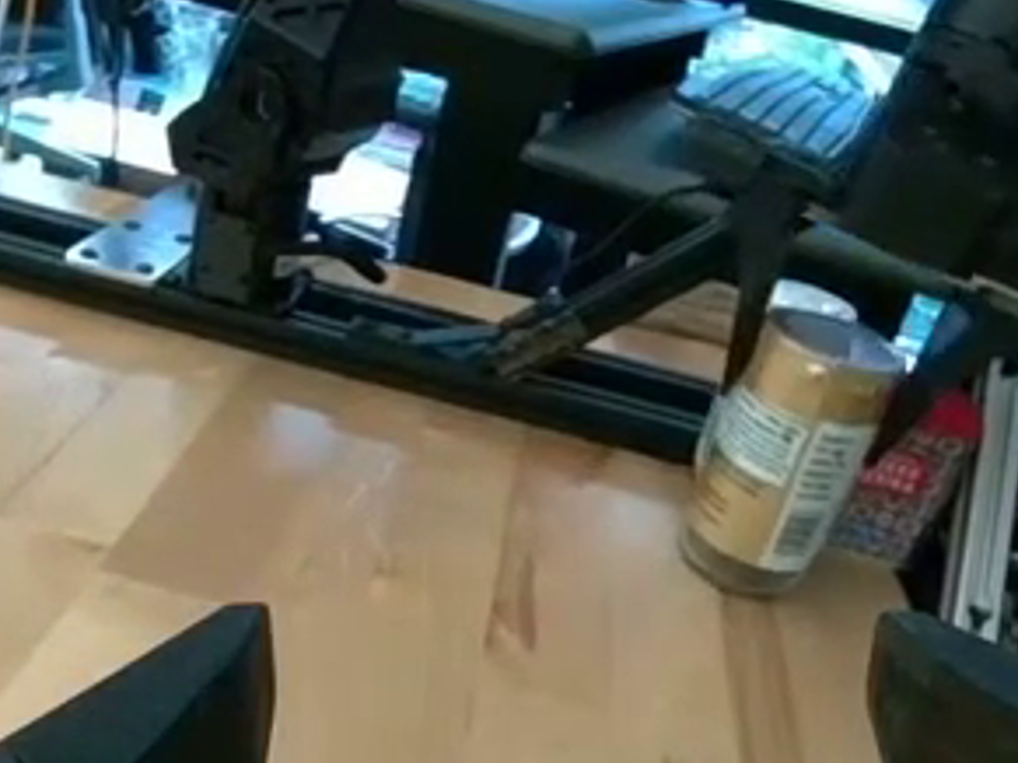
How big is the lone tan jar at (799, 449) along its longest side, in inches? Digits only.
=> 4.8
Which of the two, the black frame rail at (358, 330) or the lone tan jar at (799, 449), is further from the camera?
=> black frame rail
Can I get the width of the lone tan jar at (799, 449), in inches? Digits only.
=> 2.5
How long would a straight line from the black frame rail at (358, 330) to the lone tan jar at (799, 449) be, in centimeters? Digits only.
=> 23.2
